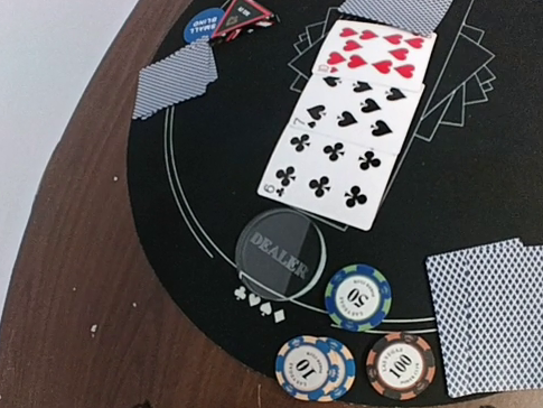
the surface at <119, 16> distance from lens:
43 cm
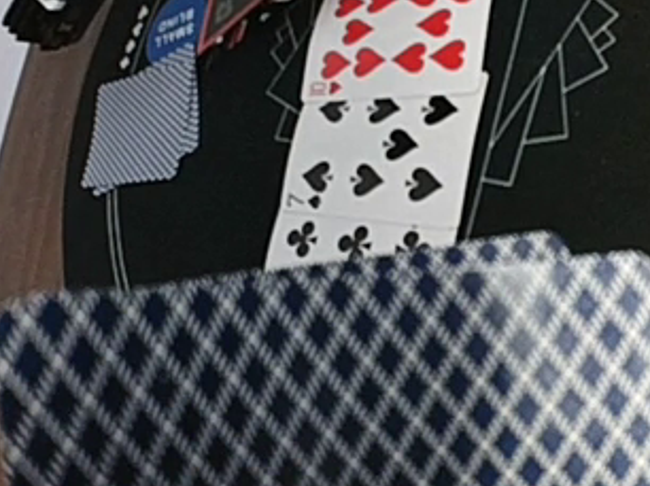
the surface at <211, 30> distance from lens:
34 cm
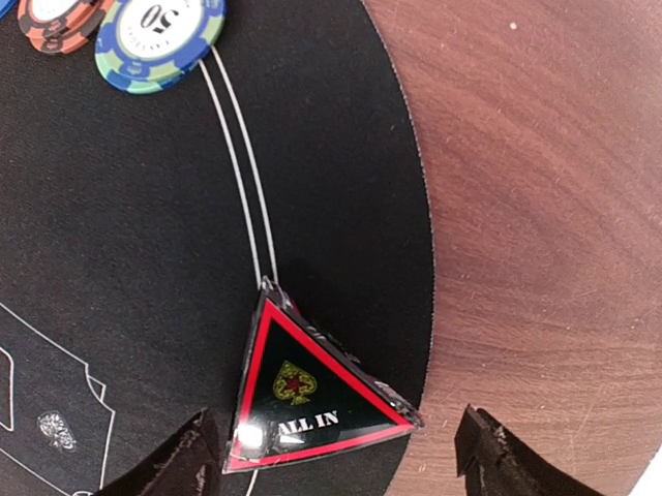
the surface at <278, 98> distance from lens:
9 cm
